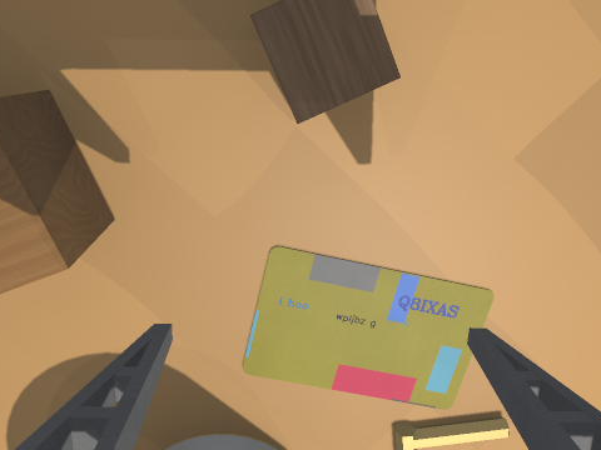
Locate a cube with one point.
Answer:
(324, 51)

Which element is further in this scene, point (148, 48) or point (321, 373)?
point (321, 373)

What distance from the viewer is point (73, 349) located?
0.642 feet

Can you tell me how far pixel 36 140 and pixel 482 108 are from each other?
0.139 meters

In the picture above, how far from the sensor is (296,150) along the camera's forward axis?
177 millimetres

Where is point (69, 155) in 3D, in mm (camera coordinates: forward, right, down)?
(162, -72, -22)

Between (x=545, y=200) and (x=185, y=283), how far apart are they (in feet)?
0.433

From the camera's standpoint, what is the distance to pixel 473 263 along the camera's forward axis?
7.62 inches

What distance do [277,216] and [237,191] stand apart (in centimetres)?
1.7

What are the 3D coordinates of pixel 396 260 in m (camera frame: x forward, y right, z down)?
(0.192, 0.035, 0.013)

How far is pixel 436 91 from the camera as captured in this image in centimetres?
17.4

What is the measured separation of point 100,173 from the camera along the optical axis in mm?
176

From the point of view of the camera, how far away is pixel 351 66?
0.460 ft

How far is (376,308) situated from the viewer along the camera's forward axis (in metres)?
0.196

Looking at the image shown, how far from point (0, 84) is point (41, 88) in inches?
0.50

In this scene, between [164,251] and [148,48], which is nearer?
[148,48]

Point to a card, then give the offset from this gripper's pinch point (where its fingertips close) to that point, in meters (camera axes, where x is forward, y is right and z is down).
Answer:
(363, 329), offset (0.075, 0.019, 0.014)

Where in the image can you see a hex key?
(450, 433)

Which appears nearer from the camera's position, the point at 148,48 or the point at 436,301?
the point at 148,48

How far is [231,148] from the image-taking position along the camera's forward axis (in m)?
0.176
